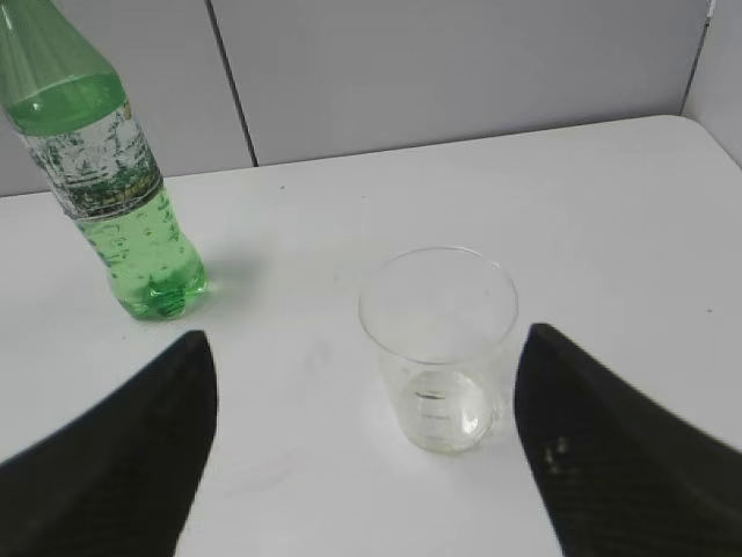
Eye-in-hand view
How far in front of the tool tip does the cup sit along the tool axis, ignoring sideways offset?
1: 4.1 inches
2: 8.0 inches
2
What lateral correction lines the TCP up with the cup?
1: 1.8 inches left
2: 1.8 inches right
2
